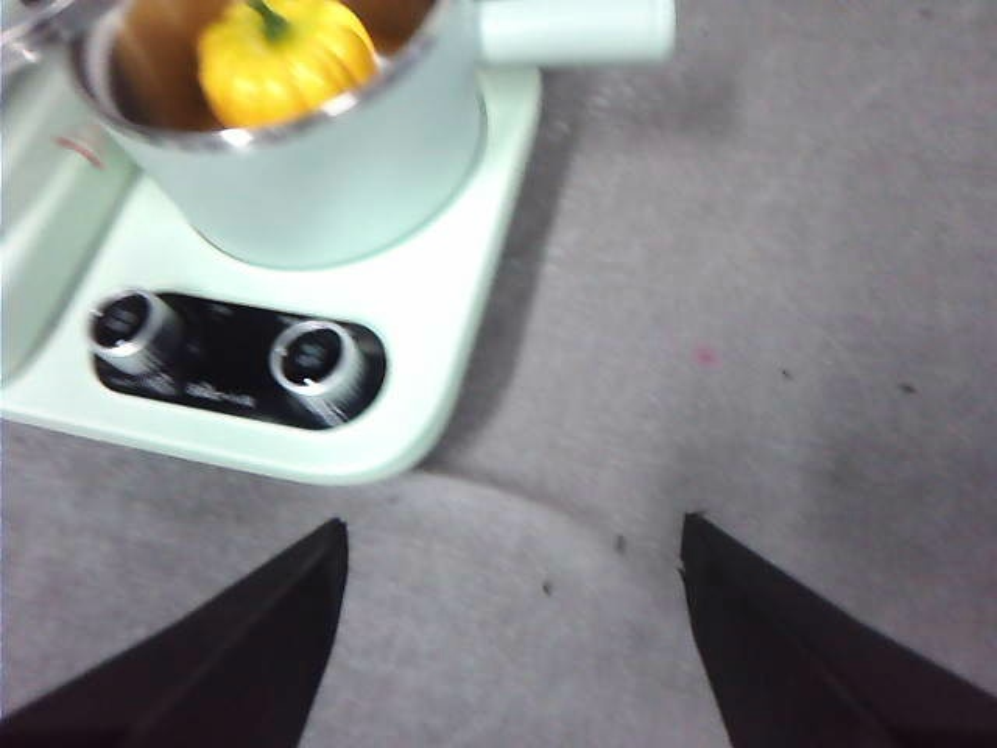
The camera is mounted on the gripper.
Query: If this photo were flipped top to bottom, would the lid appear to the left or right of the yellow pumpkin?
Result: left
Query: If sunlight bounced off a mirror at the yellow pumpkin and landed on the lid, which way in the frame would the reflected light travel, left or right?
Result: left
